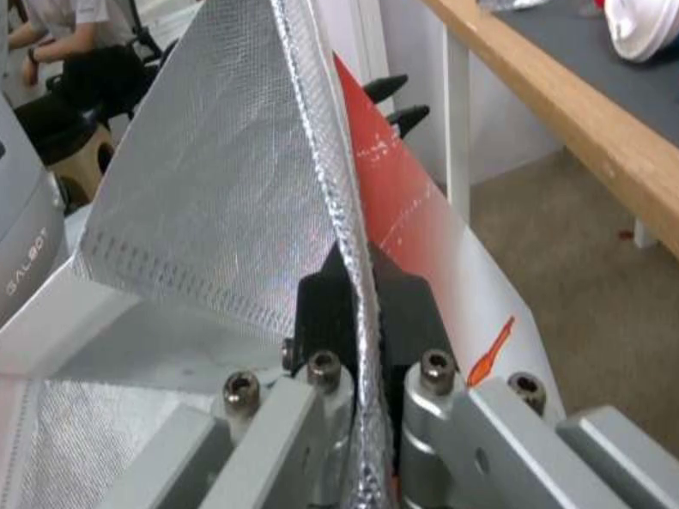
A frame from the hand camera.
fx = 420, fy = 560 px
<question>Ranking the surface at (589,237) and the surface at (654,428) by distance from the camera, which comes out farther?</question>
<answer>the surface at (589,237)</answer>
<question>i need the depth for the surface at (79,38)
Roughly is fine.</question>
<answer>1699 mm</answer>
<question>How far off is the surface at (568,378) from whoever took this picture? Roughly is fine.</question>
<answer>1009 mm</answer>
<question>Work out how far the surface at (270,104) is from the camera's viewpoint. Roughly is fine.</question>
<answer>171 mm</answer>
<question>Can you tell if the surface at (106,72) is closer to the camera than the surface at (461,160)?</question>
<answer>no</answer>
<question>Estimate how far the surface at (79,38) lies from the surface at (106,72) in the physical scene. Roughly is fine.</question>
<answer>146 mm</answer>
